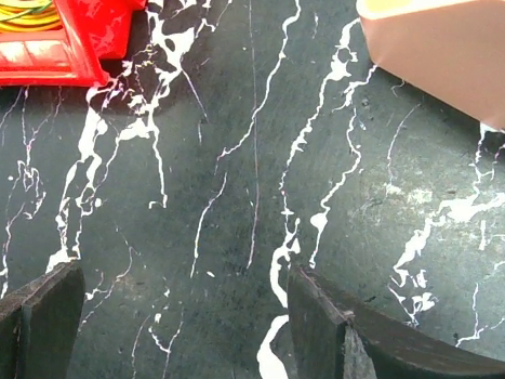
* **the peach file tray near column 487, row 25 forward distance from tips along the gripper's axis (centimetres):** 3
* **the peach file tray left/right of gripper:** right
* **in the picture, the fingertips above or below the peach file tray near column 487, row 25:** below
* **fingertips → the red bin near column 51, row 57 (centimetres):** 15
